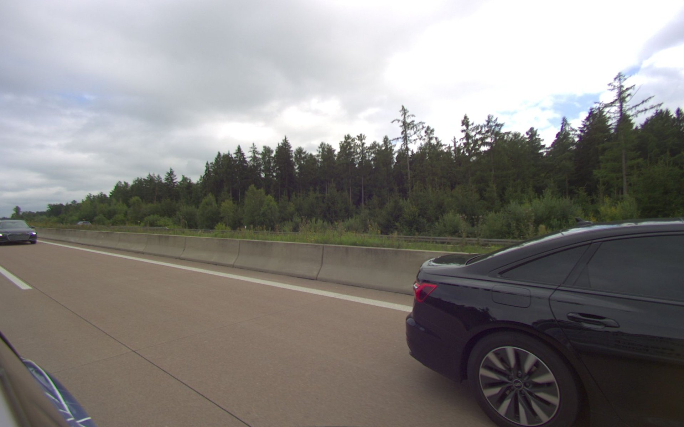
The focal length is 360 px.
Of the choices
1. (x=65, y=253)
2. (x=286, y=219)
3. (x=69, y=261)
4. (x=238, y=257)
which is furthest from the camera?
(x=286, y=219)

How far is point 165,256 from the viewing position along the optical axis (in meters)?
13.6

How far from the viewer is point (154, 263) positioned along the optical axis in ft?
39.7

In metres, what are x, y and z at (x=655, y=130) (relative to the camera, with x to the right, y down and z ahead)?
(62.04, -15.56, 69.14)

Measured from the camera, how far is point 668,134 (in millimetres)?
68326

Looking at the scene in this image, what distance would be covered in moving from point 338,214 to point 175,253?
47436mm

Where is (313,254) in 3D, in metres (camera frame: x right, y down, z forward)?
(-0.56, 1.00, 8.60)

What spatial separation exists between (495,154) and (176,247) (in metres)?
77.1

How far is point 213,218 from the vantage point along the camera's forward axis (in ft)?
251

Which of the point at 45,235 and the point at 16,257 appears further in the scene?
the point at 45,235

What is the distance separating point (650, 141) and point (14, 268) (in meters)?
91.2

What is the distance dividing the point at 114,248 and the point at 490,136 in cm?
7755

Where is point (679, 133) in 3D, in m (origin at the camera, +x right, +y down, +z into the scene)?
(72.93, -16.33, 75.71)

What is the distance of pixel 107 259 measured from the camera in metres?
13.3

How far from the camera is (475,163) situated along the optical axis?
3076 inches

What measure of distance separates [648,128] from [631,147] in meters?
20.9

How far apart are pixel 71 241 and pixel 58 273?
16.3m

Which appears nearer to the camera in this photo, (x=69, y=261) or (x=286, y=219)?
(x=69, y=261)

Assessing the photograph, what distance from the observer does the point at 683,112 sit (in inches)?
3019

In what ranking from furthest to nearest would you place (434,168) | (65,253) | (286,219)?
(434,168), (286,219), (65,253)

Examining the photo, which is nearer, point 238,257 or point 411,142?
point 238,257

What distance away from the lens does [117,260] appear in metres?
13.0

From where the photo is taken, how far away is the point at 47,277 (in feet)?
30.7
